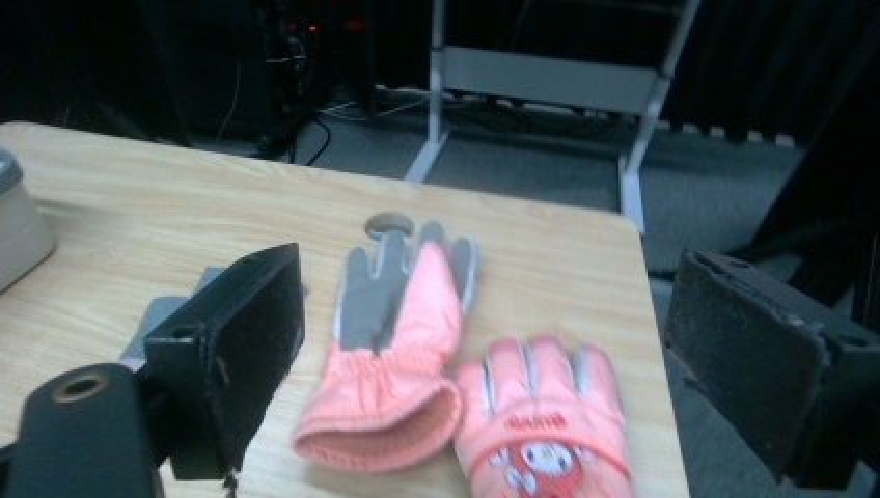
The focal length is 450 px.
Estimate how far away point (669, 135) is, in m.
1.96
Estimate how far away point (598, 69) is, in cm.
147.9
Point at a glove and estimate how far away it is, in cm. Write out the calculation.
Position in the image: (538, 438)
Opposite edges: (465, 417), (621, 417)
Size in the image = 621 - 465 = 156 px
Real size ≈ 8.9 cm
Depth = focal length * real size / size in the image = 450 * 8.9 / 156 = 25.7 cm
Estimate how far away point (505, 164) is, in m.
1.73
